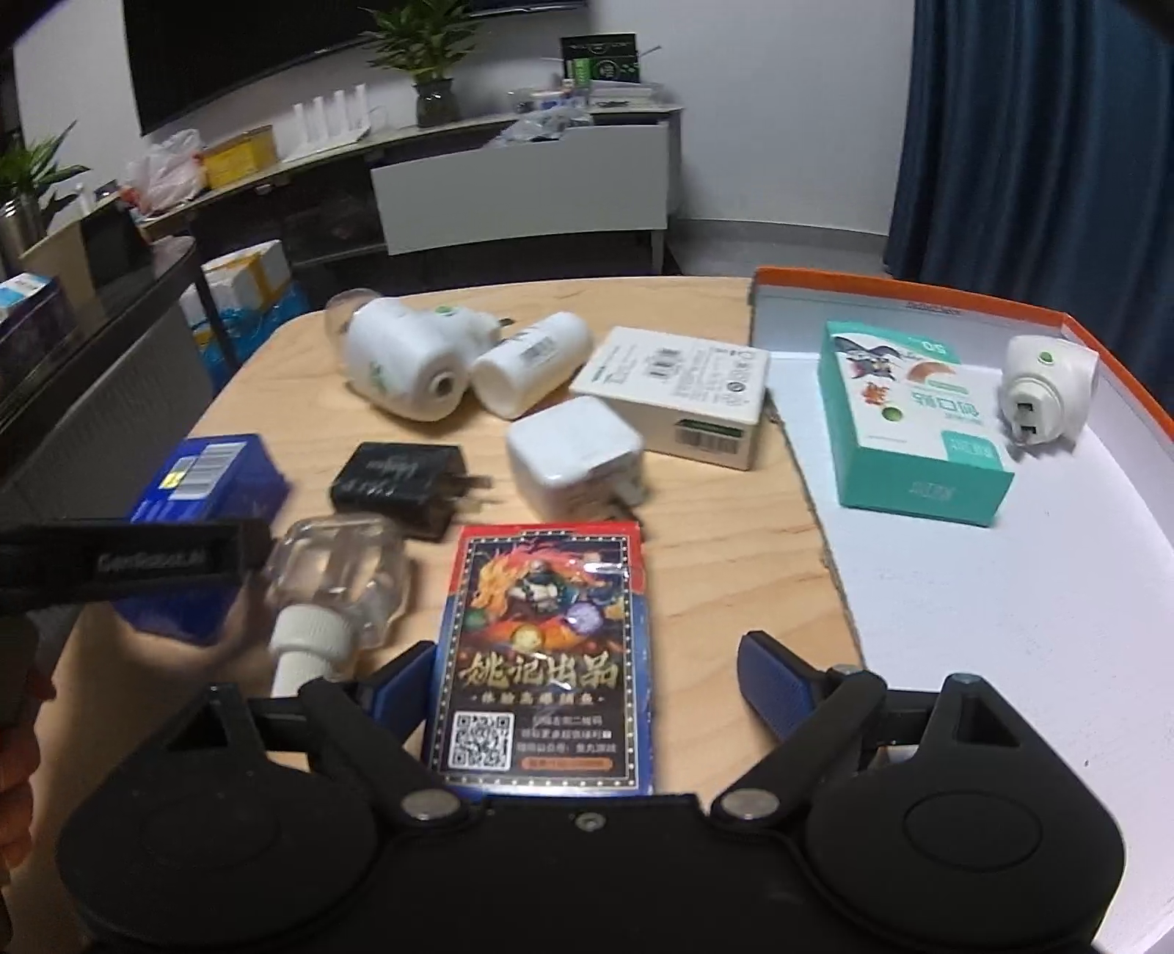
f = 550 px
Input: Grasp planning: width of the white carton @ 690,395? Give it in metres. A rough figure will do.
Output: About 0.08 metres.
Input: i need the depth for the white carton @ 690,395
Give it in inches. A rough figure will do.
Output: About 8 inches.
